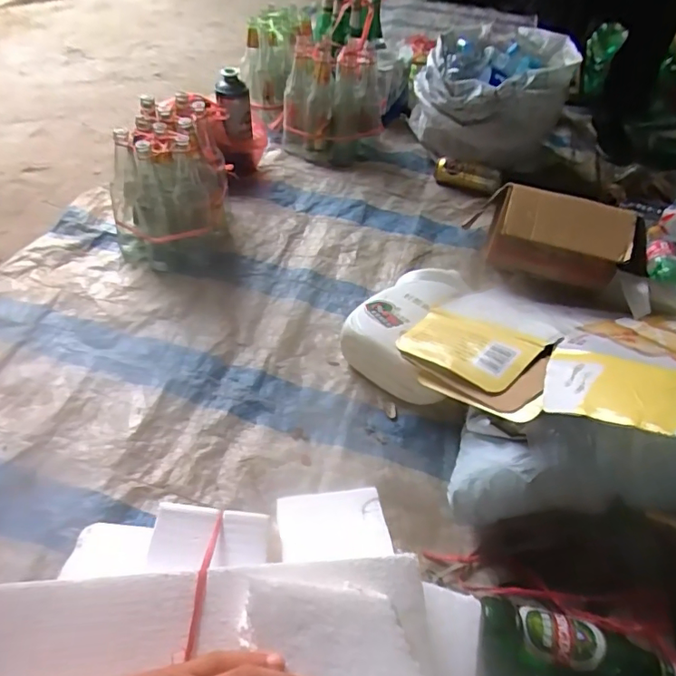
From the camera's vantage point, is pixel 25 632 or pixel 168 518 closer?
pixel 25 632

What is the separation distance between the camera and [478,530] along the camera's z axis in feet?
2.364

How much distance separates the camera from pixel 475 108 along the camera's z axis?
4.105 ft

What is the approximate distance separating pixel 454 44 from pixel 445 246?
55.4 centimetres

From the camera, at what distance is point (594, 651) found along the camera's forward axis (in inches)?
22.85

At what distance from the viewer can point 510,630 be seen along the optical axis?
0.600m

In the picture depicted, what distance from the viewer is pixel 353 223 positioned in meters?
1.210

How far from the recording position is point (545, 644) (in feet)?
1.908

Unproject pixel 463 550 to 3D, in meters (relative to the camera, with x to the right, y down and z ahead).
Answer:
(0.174, 0.295, 0.707)

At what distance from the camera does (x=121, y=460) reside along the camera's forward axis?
0.754m

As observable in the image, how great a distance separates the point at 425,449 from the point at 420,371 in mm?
127

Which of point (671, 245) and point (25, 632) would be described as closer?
point (25, 632)

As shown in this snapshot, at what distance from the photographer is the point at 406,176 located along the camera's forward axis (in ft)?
4.563

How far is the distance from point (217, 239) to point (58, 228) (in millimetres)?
350

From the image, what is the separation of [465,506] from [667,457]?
9.58 inches

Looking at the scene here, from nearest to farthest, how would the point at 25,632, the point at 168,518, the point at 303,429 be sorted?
the point at 25,632 → the point at 168,518 → the point at 303,429

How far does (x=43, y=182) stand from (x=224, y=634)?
129.3 centimetres

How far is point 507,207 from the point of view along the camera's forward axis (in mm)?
828

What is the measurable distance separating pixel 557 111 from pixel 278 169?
0.717m

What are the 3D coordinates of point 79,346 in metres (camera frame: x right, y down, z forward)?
(-0.465, 0.015, 0.918)

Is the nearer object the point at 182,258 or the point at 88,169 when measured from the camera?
the point at 182,258

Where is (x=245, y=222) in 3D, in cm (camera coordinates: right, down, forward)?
(-21.5, -26.8, 118.3)

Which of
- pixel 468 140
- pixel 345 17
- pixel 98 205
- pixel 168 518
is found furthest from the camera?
pixel 345 17
